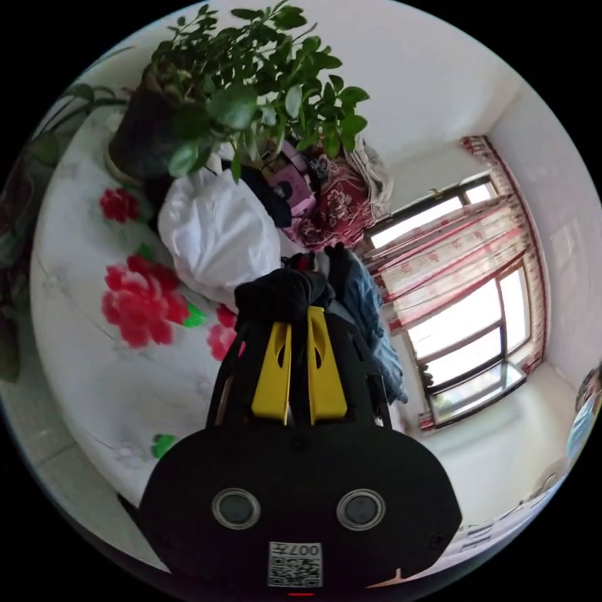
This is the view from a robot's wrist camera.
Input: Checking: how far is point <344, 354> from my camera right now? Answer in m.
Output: Around 0.084 meters
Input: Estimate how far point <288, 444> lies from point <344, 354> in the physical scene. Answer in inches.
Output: Around 2.0 inches
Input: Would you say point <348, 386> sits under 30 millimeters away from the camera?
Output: No
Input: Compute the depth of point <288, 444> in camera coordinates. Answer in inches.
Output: Around 1.8 inches
